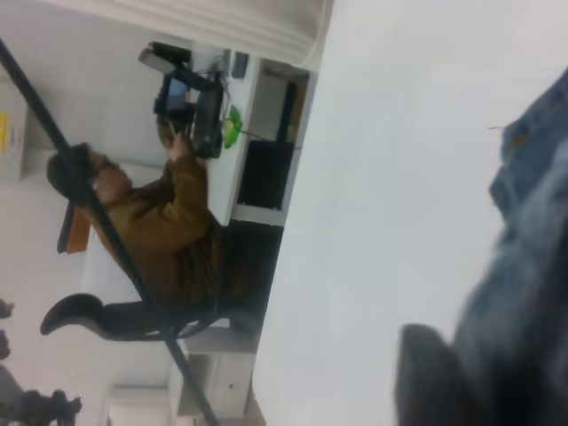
Check whether the seated person at (160,232) lies at a greater depth than the spot at (140,178). No.
Find the distance between the seated person at (160,232) and the spot at (328,71). Use meters. Leave out the unit. 1.25
closer to camera: the spot at (165,131) or the spot at (328,71)? spot at (328,71)
